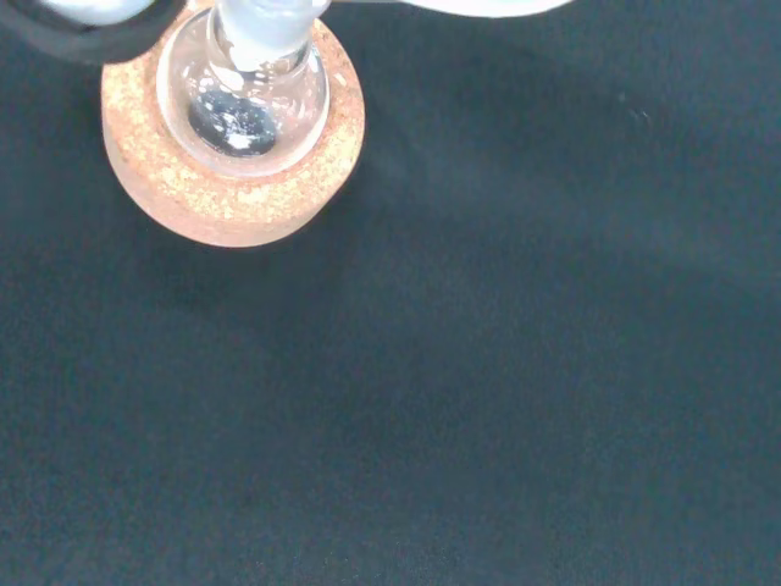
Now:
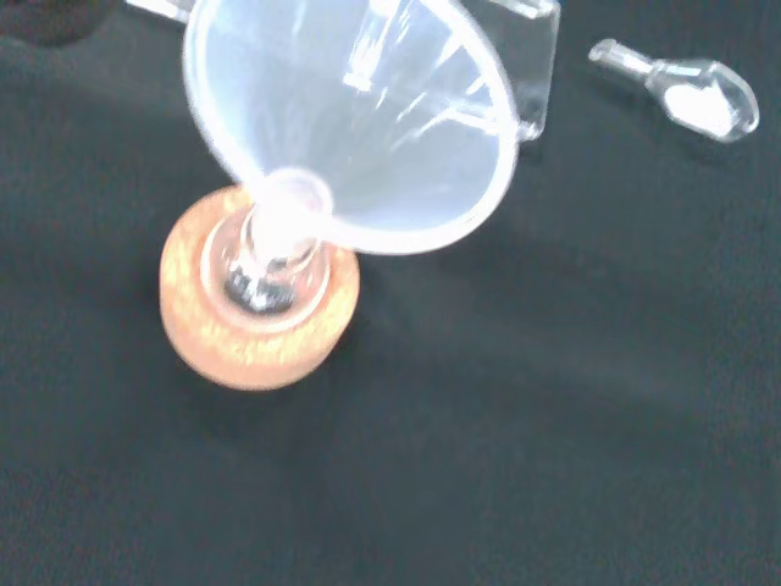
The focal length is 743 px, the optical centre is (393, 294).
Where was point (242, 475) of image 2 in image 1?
[218, 351]
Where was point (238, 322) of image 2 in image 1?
[210, 164]
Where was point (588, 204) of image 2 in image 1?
[640, 23]
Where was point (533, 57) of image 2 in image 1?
out of view
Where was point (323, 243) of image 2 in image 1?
[320, 54]
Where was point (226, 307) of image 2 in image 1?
[193, 141]
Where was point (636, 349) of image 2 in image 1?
[680, 207]
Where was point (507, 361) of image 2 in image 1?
[534, 219]
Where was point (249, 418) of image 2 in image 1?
[226, 282]
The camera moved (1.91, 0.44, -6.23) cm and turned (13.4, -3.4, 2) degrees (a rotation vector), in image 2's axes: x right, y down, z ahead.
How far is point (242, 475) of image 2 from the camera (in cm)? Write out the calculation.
Same point in image 1: (218, 351)
Lens distortion: small
Corrected for the turn = (218, 351) rotated by (-13.4, 3.4, -2) degrees = (262, 536)
Disparity in y = 536 - 475 = 61 px
Pixels from centre = 536 - 294 = 242 px
Depth = (focal length · move down - pixels from centre · move ahead) / disparity = (743 · 0.44 - 242 · (-6.23)) / 61 = (326.92 - (-1507.66)) / 61 = 1834.58 / 61 = 30.1 cm
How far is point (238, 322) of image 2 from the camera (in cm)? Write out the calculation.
Same point in image 1: (210, 164)
Lens distortion: small
Corrected for the turn = (210, 164) rotated by (-13.4, 3.4, -2) degrees = (257, 345)
Disparity in y = 345 - 322 = 23 px
Pixels from centre = 345 - 294 = 51 px
Depth = (focal length · move down - pixels from centre · move ahead) / disparity = (743 · 0.44 - 51 · (-6.23)) / 23 = (326.92 - (-317.73)) / 23 = 644.65 / 23 = 28.0 cm
